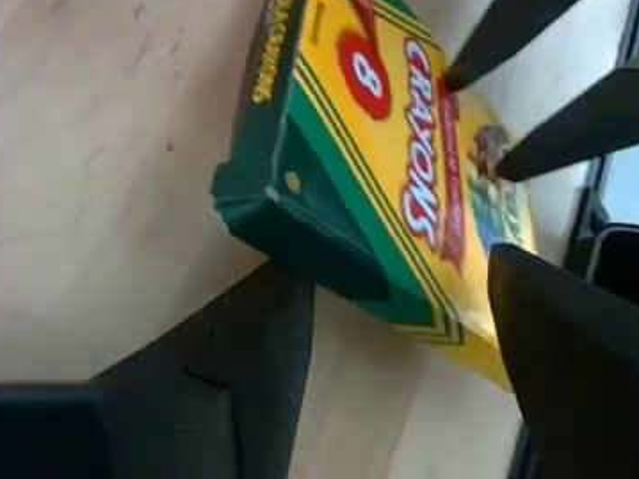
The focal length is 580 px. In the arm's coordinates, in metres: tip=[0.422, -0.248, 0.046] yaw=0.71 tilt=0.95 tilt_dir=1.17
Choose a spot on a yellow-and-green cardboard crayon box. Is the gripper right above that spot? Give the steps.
Yellow-and-green cardboard crayon box: at (381, 141)
Spot straight below the gripper: (403, 262)
Error right in the picture: about -0.004 m
Error up in the picture: about 0.023 m
Picture right, in the arm's axes = (cos(yaw), sin(yaw)) = (cos(0.71), sin(0.71)) = (0.758, 0.652)
Picture up, in the arm's axes = (-sin(yaw), cos(yaw)) = (-0.652, 0.758)
Move = error right * picture right + error up * picture up = -0.004 * (0.758, 0.652) + 0.023 * (-0.652, 0.758) = (-0.018, 0.015) m
New position = tip + move = (0.422, -0.248) + (-0.018, 0.015) = (0.404, -0.233) m
Distance to move = sqrt((-0.018)^2 + 0.015^2) = 0.023 m
Lined up (within 0.02 m)? 0.023 >= 0.02, so no
